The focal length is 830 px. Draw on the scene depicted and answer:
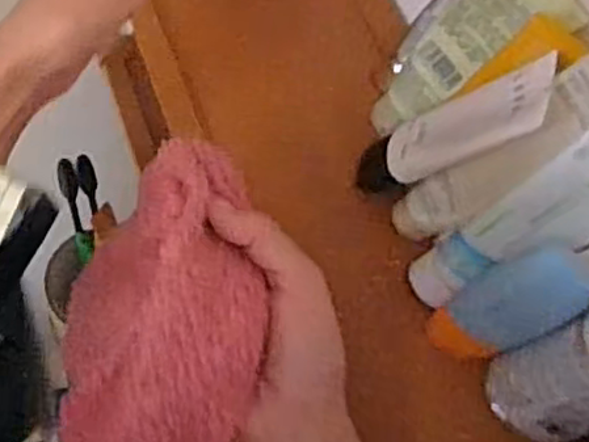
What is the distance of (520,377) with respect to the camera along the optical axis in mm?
504

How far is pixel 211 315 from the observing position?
36.3cm

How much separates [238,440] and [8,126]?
17.4cm

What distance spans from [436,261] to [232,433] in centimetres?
19.7

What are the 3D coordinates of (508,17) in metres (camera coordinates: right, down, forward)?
(0.113, -0.116, 0.509)

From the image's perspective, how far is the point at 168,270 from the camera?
36.0 cm

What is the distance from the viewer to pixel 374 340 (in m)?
0.580

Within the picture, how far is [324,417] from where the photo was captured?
38.5cm

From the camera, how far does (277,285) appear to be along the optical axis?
1.243 ft

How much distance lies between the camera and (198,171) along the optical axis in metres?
0.371

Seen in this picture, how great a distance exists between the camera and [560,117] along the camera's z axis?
475 mm

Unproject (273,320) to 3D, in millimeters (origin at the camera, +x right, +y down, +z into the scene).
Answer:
(-12, 43, 379)

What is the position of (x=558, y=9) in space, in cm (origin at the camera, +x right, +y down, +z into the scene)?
(13.3, -11.4, 49.0)

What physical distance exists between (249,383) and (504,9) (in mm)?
269

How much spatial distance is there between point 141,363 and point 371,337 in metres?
0.252

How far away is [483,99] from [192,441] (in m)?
0.258

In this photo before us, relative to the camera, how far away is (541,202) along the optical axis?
18.88 inches

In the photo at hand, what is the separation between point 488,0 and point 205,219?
0.778 ft
